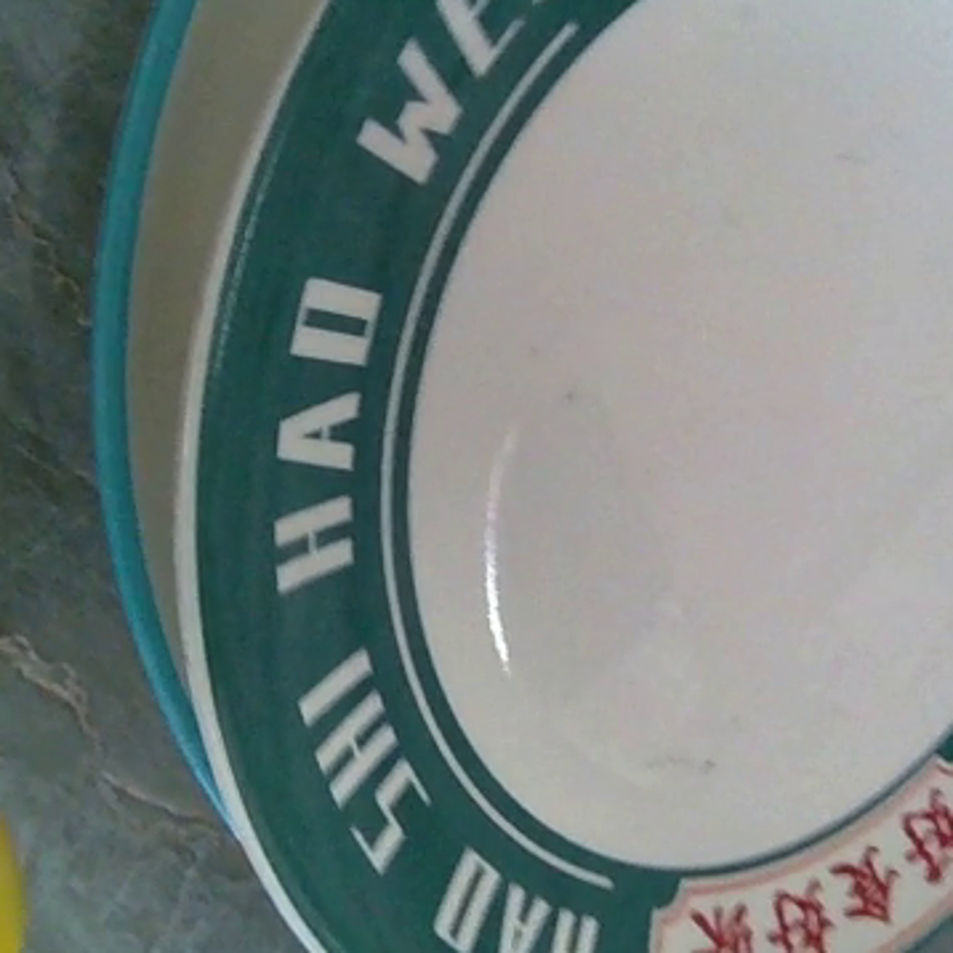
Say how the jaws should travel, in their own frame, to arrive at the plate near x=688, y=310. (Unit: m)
0.020 meters right, 0.034 meters up, 0.065 meters forward.
